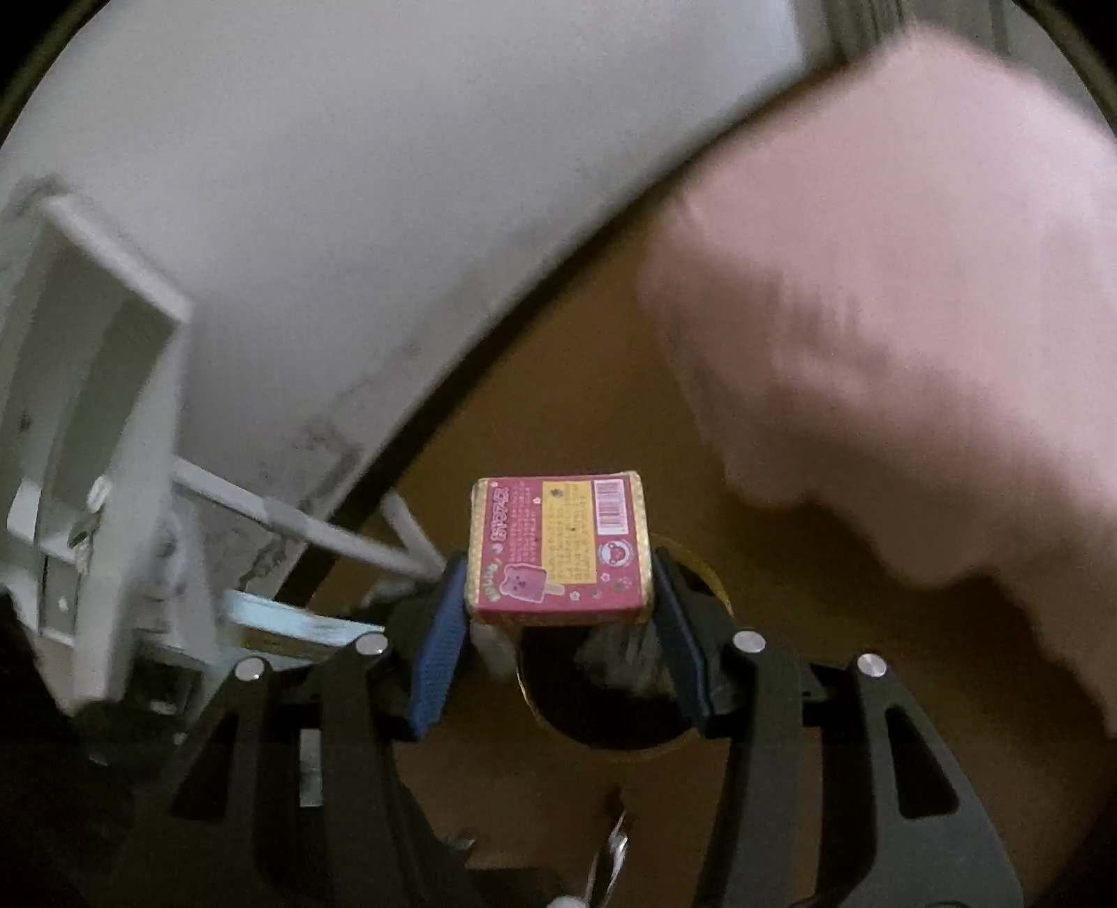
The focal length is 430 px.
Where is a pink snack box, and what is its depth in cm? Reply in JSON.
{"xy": [560, 550], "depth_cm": 11.5}
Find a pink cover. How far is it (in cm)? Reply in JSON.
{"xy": [878, 288], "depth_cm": 25.2}
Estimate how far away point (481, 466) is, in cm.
87.9
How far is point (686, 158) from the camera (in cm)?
96.7
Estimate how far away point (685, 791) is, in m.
0.486
